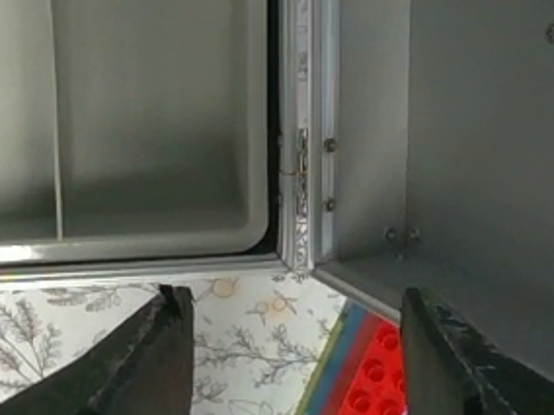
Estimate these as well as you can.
From where the picture was taken, pixel (x=197, y=78) is about 0.319 m away.
In this photo, of pixel (x=465, y=10) and pixel (x=92, y=160), the more distant one is pixel (x=92, y=160).
Pixel (x=455, y=250) has a depth from the camera of 0.280 m.
Pixel (x=515, y=75) appears at a camera distance of 0.242 m.
The depth at pixel (x=110, y=39) is 0.309 m.
From the lens, pixel (x=455, y=145) is about 0.274 m away.
